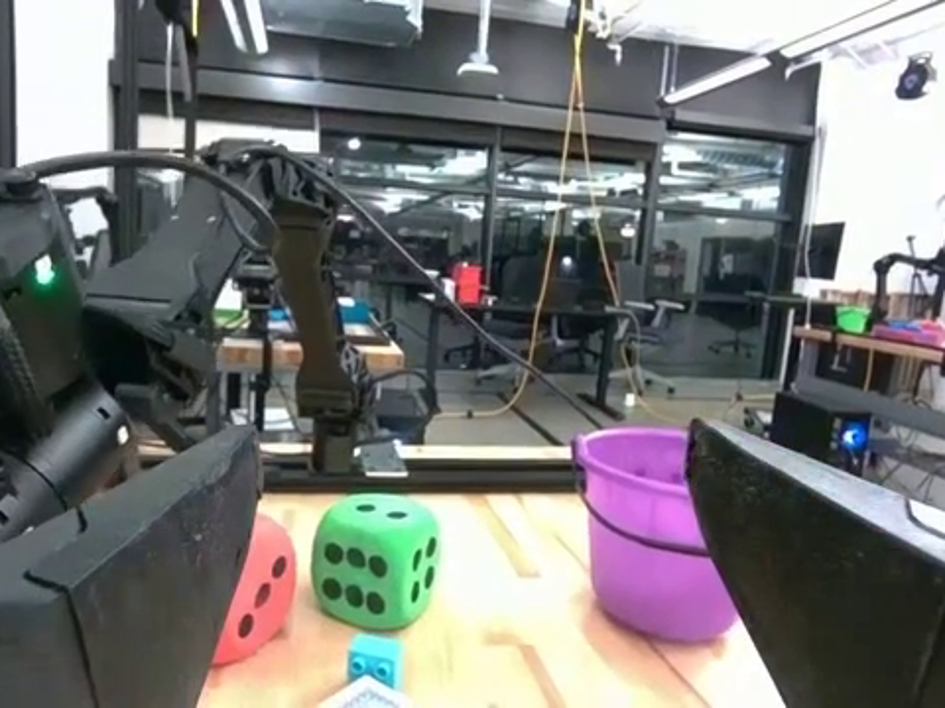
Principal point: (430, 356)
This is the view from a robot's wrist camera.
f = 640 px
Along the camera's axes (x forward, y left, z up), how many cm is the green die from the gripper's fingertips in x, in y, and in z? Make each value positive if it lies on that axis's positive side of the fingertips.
(35.6, 4.7, -13.7)
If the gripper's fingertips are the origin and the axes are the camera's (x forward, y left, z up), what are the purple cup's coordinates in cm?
(34.2, -15.3, -11.2)
